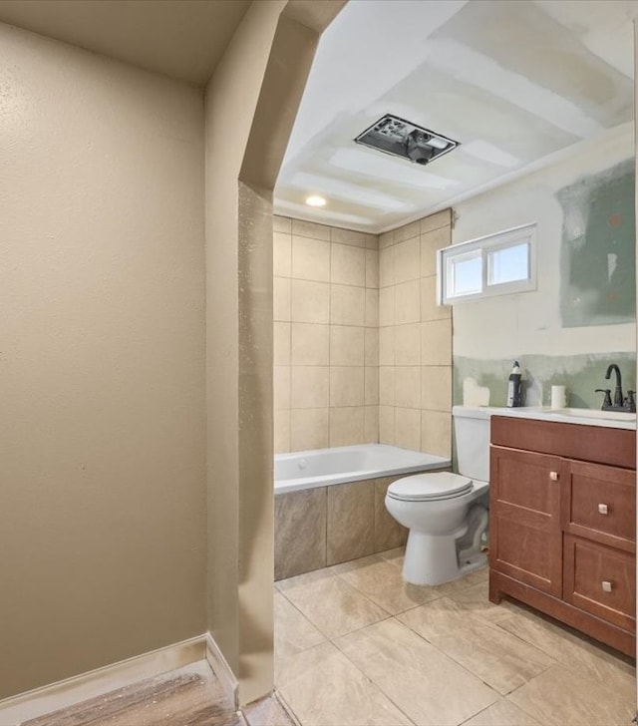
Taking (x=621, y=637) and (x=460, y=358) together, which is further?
(x=460, y=358)

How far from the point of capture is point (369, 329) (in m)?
3.64

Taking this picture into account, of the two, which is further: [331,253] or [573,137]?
[331,253]

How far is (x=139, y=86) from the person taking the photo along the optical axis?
1564mm

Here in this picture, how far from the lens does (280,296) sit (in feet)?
10.7

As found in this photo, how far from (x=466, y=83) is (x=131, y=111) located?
1.29m

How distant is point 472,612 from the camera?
6.62ft

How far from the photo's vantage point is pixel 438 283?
312cm

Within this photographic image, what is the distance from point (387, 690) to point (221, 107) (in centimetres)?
213

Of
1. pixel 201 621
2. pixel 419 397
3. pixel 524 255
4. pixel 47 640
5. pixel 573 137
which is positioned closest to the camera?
pixel 47 640

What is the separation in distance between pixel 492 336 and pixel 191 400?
1953 mm

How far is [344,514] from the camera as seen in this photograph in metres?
2.57

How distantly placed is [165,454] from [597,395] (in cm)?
205

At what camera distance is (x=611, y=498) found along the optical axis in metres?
1.67

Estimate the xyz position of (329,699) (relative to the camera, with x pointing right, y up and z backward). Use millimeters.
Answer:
(36, -1147, -1480)

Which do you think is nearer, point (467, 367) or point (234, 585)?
point (234, 585)

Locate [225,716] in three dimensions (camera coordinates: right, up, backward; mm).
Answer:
(-301, -1140, -1400)

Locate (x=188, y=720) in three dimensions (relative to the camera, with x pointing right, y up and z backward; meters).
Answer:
(-0.42, -1.14, -1.39)

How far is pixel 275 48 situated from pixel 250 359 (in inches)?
35.1

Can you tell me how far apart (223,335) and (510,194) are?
6.87 feet

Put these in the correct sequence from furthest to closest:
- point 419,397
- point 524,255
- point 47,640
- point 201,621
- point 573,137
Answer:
point 419,397 → point 524,255 → point 573,137 → point 201,621 → point 47,640

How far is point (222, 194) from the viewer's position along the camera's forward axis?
4.98 ft

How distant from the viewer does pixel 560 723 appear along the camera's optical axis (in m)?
1.37
